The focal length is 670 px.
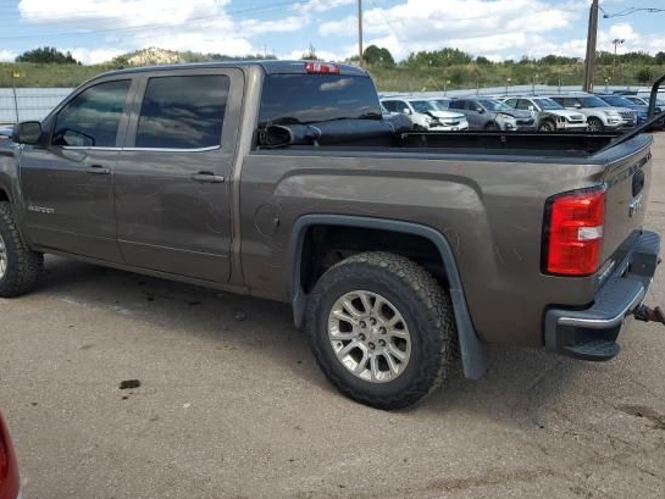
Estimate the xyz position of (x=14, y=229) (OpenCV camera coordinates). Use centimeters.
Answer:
(-259, -16, 534)

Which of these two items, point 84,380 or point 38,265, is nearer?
point 84,380

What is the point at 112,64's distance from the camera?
61670mm

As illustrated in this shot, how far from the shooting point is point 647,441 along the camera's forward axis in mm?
3301

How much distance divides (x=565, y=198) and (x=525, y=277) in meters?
0.41

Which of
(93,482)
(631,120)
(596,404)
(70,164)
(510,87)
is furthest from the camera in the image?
(510,87)

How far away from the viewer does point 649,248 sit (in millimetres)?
3993

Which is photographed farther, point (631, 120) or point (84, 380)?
point (631, 120)

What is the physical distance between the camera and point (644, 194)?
161 inches

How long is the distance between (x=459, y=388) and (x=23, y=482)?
2339mm

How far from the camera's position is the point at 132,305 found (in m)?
5.35

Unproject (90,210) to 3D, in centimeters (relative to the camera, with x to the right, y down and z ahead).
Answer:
(-173, -28, 470)

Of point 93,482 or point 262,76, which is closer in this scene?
point 93,482

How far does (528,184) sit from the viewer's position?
295 centimetres

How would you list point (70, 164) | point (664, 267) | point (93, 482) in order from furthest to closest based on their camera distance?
point (664, 267) > point (70, 164) > point (93, 482)

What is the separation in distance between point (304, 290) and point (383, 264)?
695 millimetres

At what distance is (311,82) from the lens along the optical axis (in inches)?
175

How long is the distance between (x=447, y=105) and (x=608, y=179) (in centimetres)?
2258

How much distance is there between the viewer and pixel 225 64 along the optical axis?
413 cm

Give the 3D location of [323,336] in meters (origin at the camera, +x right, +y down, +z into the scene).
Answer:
(-0.05, 0.48, 3.69)

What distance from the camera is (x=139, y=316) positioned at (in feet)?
16.7

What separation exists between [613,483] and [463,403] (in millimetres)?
944

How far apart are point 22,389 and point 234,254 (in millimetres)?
1466
